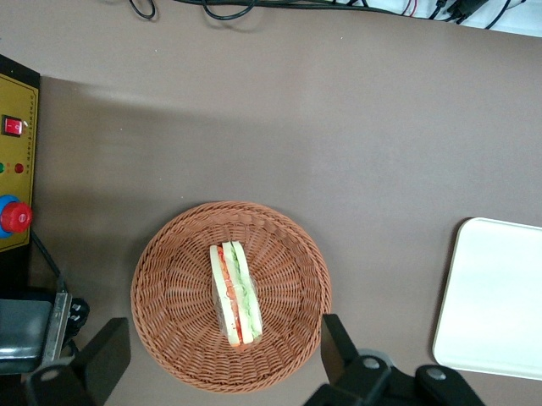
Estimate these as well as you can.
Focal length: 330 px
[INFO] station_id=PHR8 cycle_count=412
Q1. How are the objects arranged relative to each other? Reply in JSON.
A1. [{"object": "sandwich", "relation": "in", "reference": "woven basket"}, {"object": "woven basket", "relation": "on", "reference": "table"}, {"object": "white tray", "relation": "next to", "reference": "woven basket"}]

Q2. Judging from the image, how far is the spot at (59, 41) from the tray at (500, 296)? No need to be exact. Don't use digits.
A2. eight hundred nineteen millimetres

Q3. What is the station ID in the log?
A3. The station ID is PHR8.

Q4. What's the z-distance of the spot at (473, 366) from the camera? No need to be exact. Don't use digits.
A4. five hundred sixty-six millimetres

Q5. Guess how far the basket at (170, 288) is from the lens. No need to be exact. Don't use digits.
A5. five hundred seventeen millimetres

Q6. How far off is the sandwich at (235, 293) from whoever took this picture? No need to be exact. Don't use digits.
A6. four hundred forty-three millimetres

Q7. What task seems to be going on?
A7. The robot seems to be placing a sandwich in a basket or picking it up from there.

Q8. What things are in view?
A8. A sandwich, a round woven basket, a white tray, a yellow control box with a red button, black cables and black gripper parts on a table.

